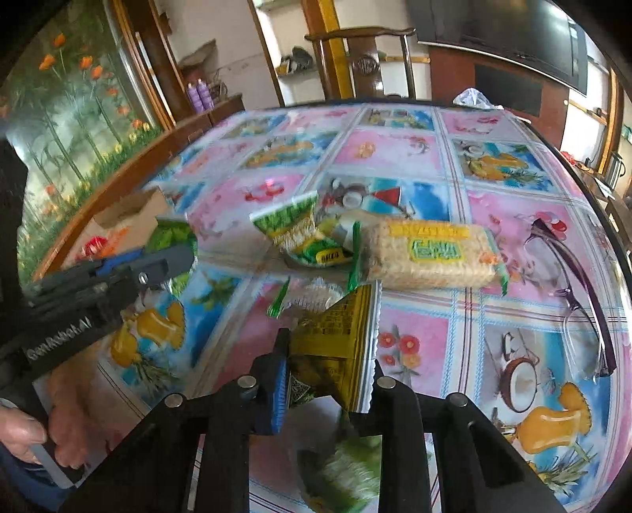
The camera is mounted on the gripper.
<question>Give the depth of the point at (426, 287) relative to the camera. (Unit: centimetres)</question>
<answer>13.9 cm</answer>
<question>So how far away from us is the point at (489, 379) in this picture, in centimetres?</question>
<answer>9.9 cm</answer>
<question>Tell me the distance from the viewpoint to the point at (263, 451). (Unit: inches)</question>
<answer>4.1 in</answer>
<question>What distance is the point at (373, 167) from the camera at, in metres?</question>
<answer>0.246 m</answer>
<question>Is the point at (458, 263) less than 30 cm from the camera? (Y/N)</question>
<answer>Y</answer>
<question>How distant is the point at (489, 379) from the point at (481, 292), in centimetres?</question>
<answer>5.8 cm</answer>
